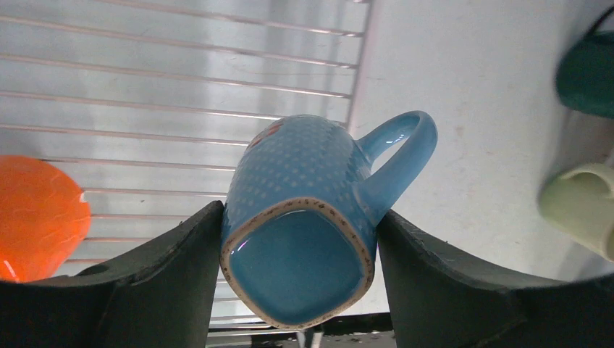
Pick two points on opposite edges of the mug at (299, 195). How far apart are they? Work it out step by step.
Actual span ≈ 6.4 cm
Endpoints: (238, 166), (374, 231)
Span in pixels = sqrt((374 - 238)^2 + (231 - 166)^2) = 151 px
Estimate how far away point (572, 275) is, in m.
0.499
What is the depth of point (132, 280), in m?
0.066
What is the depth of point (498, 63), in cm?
32.3
